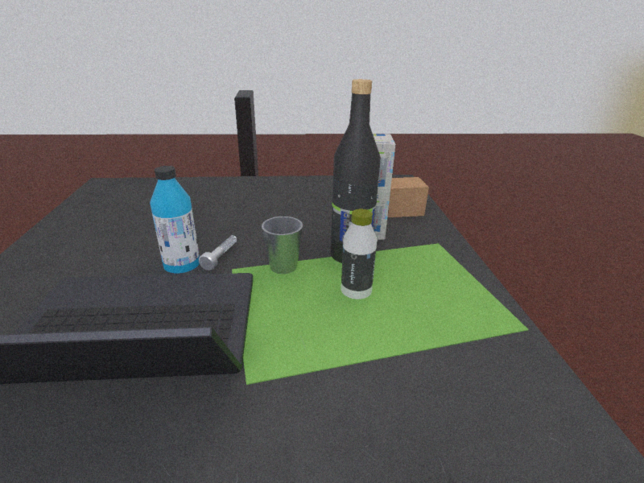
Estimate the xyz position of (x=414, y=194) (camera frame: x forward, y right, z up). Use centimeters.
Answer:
(85.8, 20.0, 10.2)

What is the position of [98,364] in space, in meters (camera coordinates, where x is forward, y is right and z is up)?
(0.391, -0.221, -0.121)

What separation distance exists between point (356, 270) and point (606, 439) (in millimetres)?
346

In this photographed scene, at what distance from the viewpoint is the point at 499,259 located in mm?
2419

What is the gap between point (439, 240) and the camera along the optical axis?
792mm

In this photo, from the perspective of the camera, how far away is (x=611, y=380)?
5.299ft

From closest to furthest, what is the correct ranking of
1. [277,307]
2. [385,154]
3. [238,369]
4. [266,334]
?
[238,369] → [266,334] → [277,307] → [385,154]

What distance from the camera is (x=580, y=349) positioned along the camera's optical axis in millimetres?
1763

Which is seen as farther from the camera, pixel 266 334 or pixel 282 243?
pixel 282 243

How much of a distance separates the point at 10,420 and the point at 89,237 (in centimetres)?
42.2

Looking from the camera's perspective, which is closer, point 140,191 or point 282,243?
point 282,243

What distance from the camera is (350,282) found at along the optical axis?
1.988 ft

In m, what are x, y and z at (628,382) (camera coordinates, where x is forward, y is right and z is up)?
(1.606, 1.241, -0.573)

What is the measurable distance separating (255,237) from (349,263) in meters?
0.263

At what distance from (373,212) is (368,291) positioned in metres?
0.140

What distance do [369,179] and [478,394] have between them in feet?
1.117

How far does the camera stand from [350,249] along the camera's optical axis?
0.580 meters

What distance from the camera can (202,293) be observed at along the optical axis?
23.75 inches

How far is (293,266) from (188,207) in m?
0.196

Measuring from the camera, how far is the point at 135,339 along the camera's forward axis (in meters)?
0.308

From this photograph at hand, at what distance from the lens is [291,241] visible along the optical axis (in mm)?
638

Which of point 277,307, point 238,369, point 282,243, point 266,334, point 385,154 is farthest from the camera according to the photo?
point 385,154
